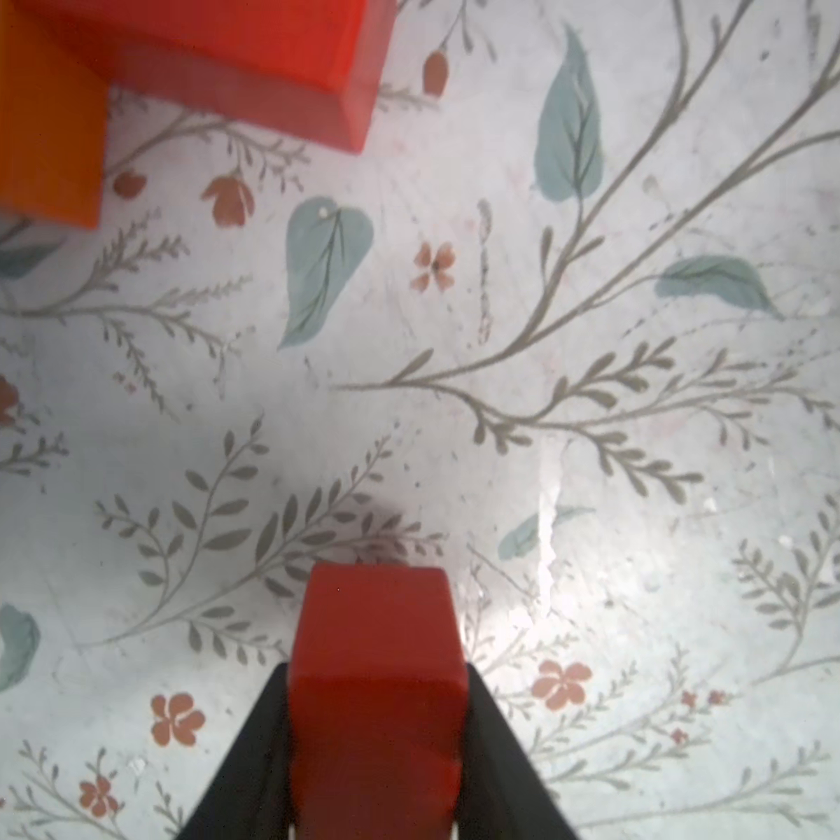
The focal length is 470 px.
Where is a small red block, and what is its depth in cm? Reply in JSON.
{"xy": [379, 684], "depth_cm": 7.4}
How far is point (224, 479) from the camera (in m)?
0.12
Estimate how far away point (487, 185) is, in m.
0.10
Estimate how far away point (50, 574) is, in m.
0.13
